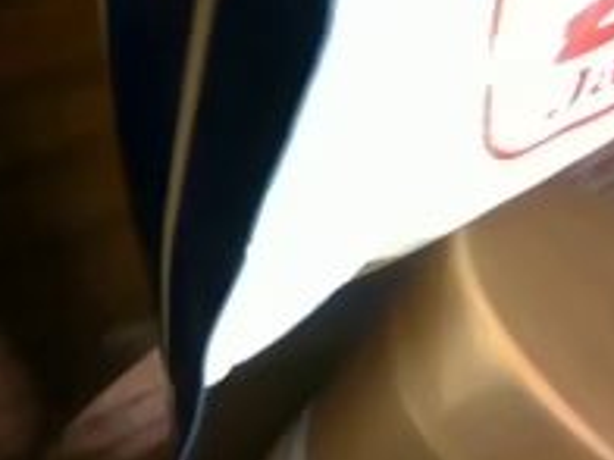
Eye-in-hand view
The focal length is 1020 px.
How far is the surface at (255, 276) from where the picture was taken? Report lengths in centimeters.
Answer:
6.2
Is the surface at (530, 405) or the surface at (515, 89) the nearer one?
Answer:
surface at (515, 89)
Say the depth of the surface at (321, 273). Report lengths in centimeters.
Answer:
6.9
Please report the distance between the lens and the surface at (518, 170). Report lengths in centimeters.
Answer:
7.3
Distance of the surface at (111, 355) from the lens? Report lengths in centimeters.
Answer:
8.2
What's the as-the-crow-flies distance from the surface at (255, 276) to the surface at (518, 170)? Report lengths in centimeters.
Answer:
2.1
